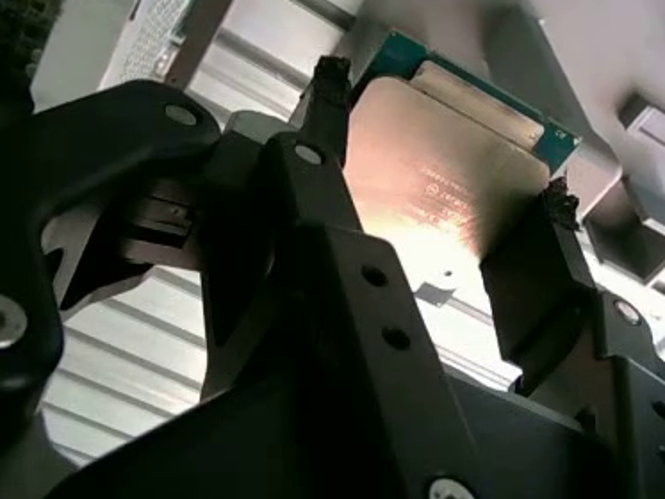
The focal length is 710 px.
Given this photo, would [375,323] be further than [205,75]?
No

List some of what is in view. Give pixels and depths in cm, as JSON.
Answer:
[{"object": "cpu", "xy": [451, 186], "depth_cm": 14.4}]

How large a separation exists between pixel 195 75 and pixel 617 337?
0.305 metres

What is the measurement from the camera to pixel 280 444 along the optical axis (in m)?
0.071

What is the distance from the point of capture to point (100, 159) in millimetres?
91

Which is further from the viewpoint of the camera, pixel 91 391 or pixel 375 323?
pixel 91 391

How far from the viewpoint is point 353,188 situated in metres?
0.142

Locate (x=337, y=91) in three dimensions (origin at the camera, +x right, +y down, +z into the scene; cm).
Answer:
(0.1, -3.0, 13.3)

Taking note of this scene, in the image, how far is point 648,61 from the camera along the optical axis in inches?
13.35

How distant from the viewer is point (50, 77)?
190 mm

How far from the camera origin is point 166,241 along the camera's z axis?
0.108 meters

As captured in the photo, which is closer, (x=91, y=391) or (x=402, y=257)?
(x=402, y=257)

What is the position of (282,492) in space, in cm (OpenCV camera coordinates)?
(-0.5, 2.3, 6.7)

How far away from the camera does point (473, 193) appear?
0.145 metres

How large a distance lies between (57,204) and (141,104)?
27mm

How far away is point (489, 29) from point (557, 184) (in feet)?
0.717

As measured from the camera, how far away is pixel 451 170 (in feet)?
0.467

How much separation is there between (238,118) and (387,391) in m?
0.066
